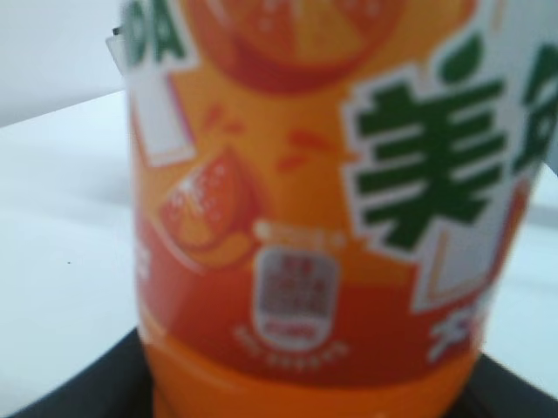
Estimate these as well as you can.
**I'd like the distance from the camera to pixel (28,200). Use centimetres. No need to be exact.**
Around 33 cm.

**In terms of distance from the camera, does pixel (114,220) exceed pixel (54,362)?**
Yes.

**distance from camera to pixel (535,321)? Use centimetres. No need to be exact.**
Around 24 cm.

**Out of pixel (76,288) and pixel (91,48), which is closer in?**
Pixel (76,288).

